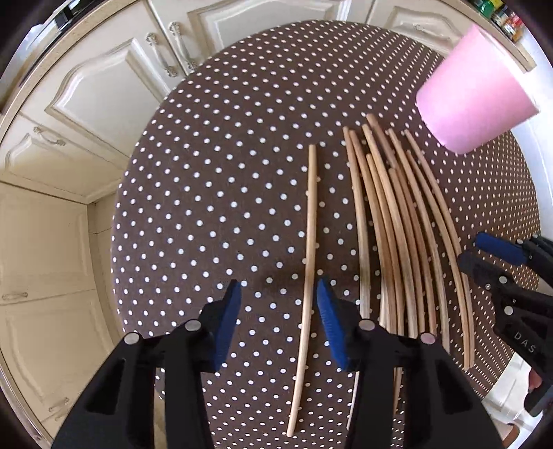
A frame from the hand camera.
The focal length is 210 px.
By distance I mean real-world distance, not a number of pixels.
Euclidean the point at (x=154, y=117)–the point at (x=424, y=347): 23.1 centimetres
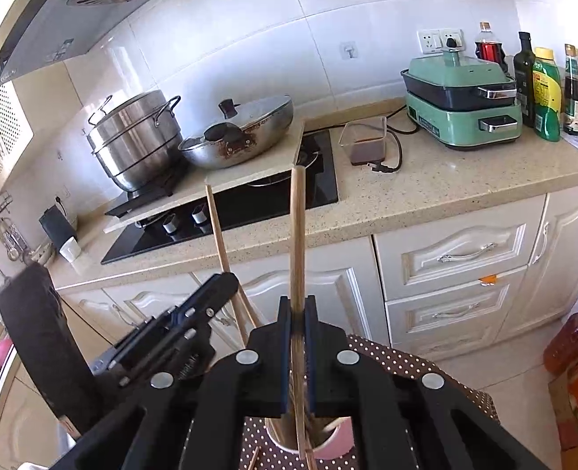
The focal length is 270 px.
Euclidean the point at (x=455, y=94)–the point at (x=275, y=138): 41.3 centimetres
